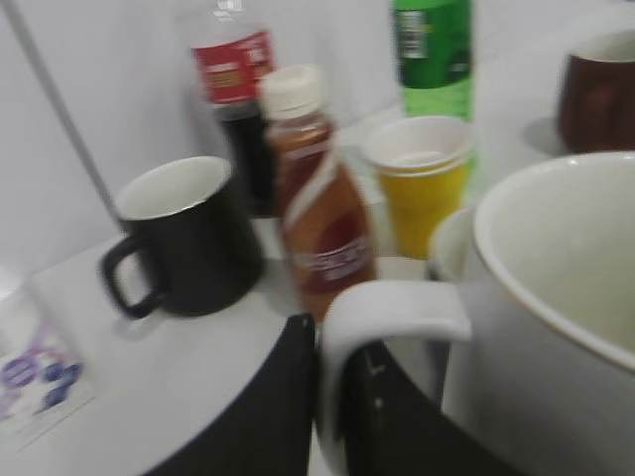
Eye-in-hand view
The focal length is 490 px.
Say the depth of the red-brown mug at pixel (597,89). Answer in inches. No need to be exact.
15 in
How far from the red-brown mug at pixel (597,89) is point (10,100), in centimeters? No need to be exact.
46 cm
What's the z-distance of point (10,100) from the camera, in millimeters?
392 mm
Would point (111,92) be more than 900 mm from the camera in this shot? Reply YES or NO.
NO
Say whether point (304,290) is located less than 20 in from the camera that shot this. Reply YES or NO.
YES
